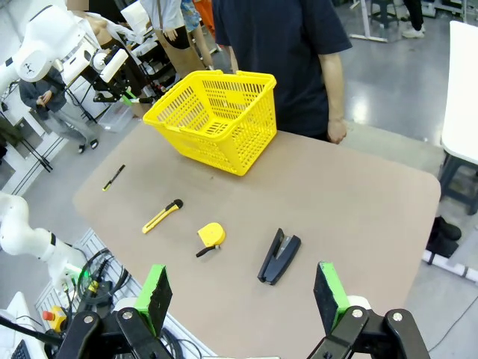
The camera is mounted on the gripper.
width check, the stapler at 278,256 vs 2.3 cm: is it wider Yep
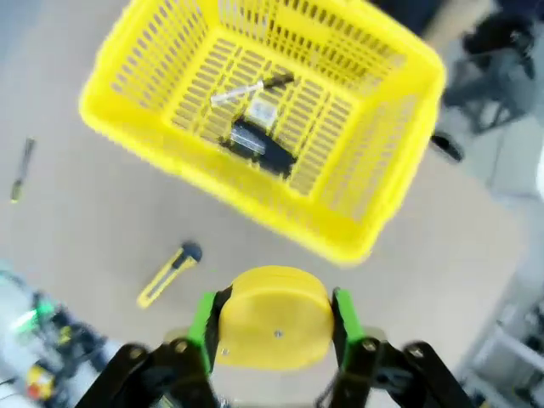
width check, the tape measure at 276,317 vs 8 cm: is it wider Nope
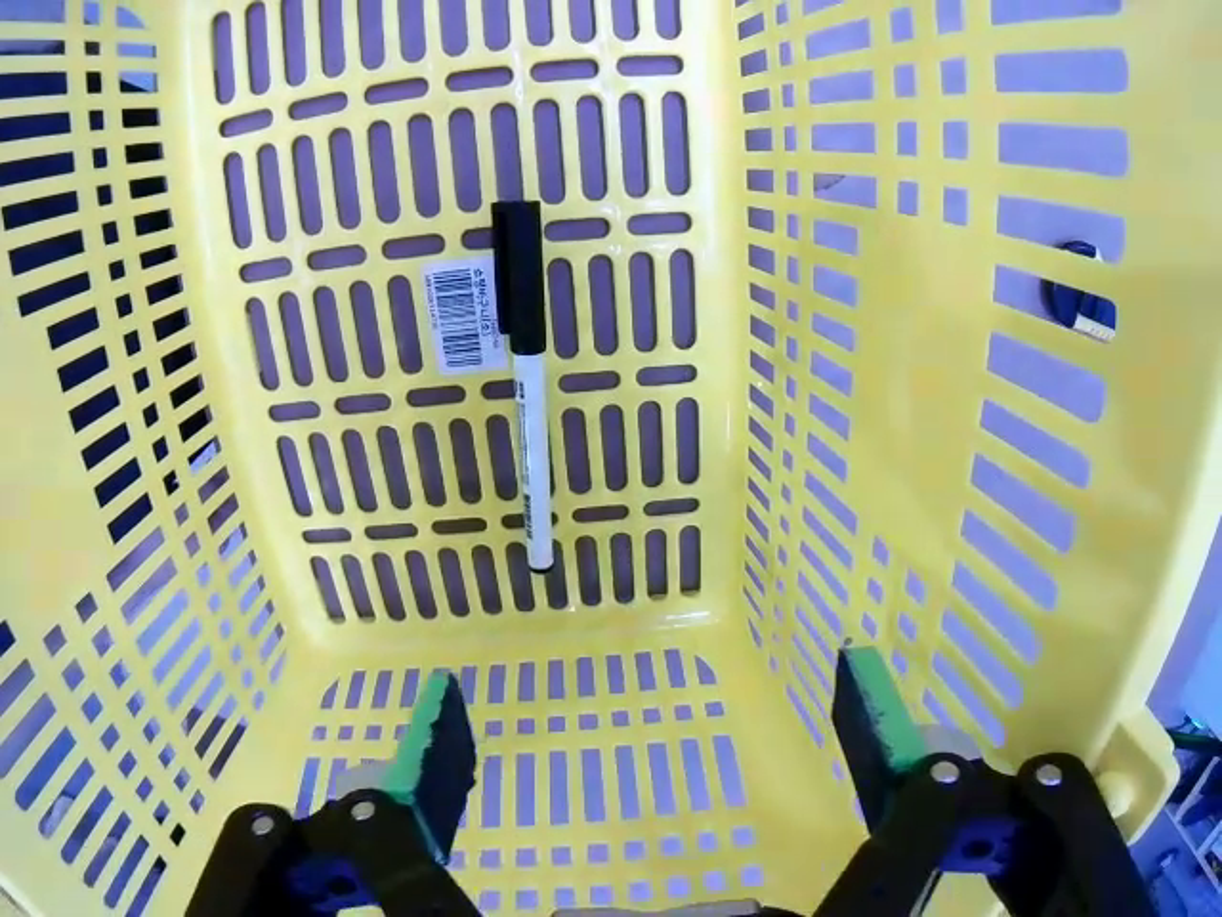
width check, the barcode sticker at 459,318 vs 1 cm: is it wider Yep
